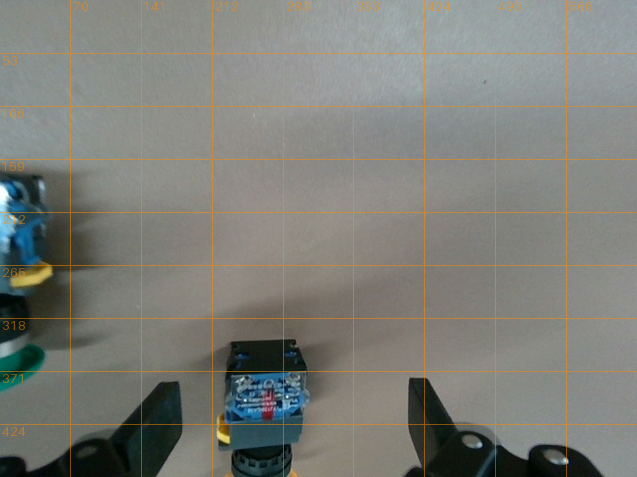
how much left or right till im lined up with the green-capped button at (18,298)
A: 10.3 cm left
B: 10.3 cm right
A
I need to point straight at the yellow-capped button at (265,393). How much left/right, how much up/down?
1.5 cm left, 0.6 cm down
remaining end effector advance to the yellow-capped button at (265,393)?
0.7 cm
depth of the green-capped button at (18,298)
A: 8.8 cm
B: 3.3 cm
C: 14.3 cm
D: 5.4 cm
C
